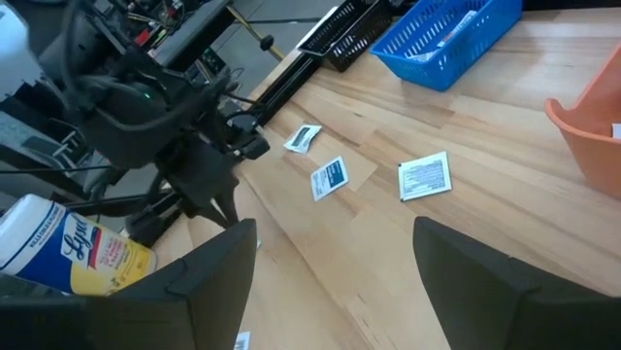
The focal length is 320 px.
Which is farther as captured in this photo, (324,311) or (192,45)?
(192,45)

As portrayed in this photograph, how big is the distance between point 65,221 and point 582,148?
1.920 ft

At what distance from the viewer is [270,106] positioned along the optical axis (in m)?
0.60

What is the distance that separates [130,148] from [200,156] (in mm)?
69

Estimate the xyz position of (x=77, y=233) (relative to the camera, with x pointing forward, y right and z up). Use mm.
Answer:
(454, -337, -83)

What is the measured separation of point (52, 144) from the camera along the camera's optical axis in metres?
4.04

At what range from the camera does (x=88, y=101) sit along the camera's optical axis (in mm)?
233

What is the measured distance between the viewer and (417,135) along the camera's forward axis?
355mm

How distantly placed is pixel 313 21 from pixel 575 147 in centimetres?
359.0

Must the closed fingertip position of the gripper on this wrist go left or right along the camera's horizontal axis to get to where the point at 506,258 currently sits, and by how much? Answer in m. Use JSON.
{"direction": "right", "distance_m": 0.037}

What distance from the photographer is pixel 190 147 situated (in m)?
0.31

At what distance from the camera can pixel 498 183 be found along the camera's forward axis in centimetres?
26.7

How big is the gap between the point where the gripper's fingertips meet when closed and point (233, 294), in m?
0.04

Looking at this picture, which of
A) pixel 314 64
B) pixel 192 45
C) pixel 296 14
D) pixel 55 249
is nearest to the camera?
pixel 55 249

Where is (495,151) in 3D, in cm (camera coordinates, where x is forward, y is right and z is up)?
(28.5, 17.2, 2.4)

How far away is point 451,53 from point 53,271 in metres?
0.58

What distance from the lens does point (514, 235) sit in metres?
0.23

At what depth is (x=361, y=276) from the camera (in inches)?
11.56

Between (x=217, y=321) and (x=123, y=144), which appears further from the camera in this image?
(x=123, y=144)

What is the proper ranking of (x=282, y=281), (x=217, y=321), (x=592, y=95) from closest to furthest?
(x=217, y=321) < (x=592, y=95) < (x=282, y=281)

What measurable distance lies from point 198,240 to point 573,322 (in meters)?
0.52

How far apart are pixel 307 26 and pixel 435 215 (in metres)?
3.53

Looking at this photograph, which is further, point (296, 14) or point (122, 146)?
point (296, 14)

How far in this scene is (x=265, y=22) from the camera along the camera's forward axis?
14.969ft

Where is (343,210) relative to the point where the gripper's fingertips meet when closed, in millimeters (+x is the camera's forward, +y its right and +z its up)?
(249, 30, -19)

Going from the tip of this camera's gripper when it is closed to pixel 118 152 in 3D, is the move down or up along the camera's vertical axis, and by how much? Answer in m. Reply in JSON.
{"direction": "up", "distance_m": 0.038}

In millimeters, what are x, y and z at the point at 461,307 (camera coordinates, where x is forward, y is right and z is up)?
(79, 39, -33)
